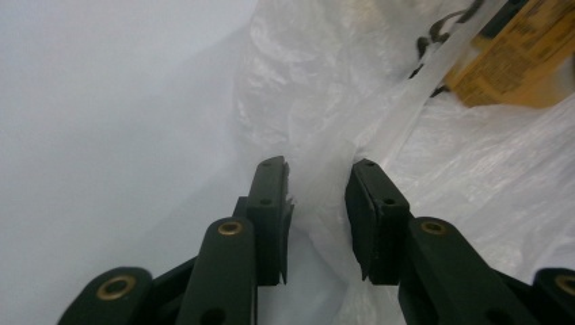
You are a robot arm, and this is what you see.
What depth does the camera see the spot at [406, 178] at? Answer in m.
approx. 0.12 m
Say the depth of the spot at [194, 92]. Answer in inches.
approx. 6 in
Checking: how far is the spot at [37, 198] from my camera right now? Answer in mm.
approx. 114 mm
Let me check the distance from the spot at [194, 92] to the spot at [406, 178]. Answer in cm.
approx. 11 cm
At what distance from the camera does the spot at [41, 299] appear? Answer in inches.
approx. 4 in
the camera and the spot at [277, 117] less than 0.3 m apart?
yep
